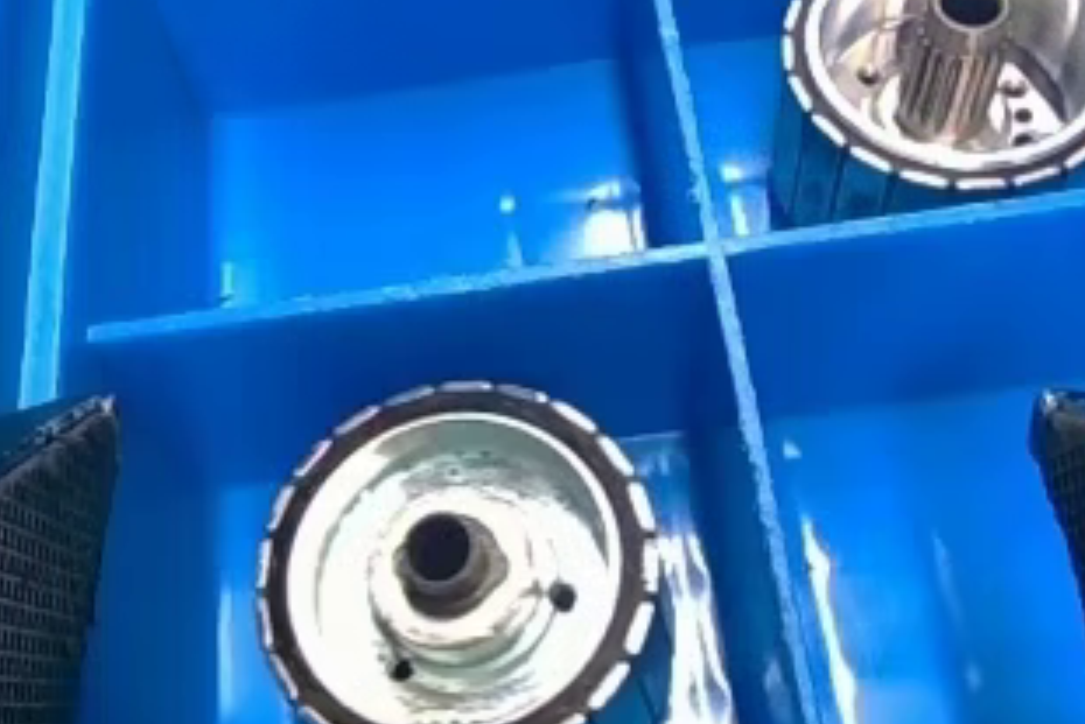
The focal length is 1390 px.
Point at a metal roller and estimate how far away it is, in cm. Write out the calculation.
Position in the image: (463, 627)
Edges: (264, 632), (659, 576)
Size in the image = √((659 - 264)² + (632 - 576)²) = 399 px
Real size ≈ 3.4 cm
Depth = focal length × real size / size in the image = 1390 × 3.4 / 399 = 11.8 cm
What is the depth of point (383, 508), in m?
0.123
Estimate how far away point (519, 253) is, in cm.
15.8
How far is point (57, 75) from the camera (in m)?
0.133
